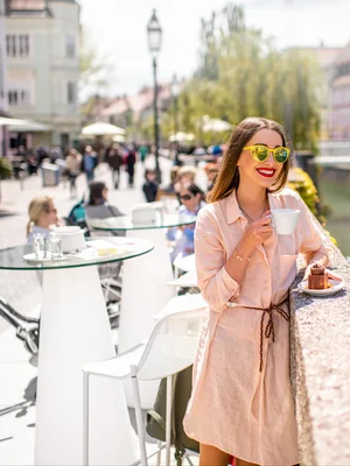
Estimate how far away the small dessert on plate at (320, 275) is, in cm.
281.1
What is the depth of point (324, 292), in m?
2.824
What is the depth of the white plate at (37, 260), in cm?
404.9
